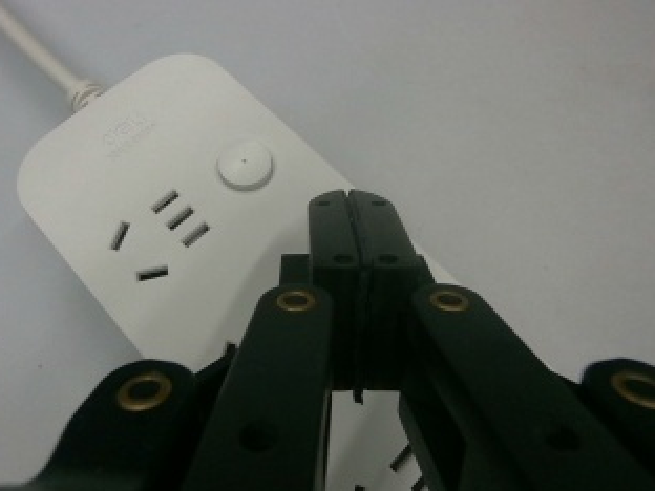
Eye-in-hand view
Tell me if the round button is wider than 0.95 in.
no

Looking at this photo, what's the depth of the round button? Report lengths in inches.
around 4.8 in

